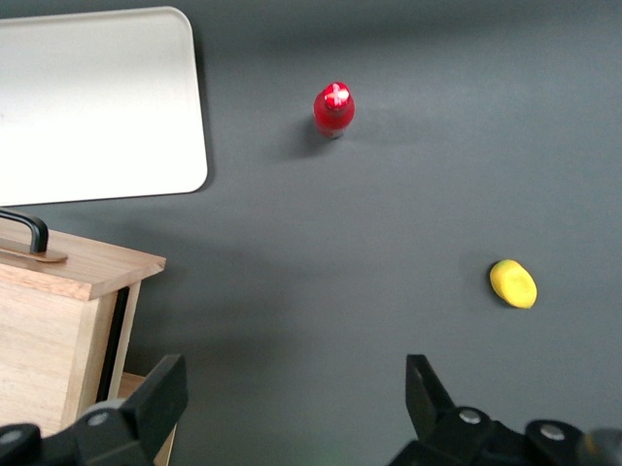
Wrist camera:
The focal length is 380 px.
The breadth of the lemon seen at (513,282) is about two inches.
From the camera's viewpoint, the farther of the lemon seen at (513,282) and the bottle seen at (333,110) is the lemon.
The distance from the camera to the tray seen at (98,107) is twenty-three inches.
The estimated length of the lemon seen at (513,282) is three inches.
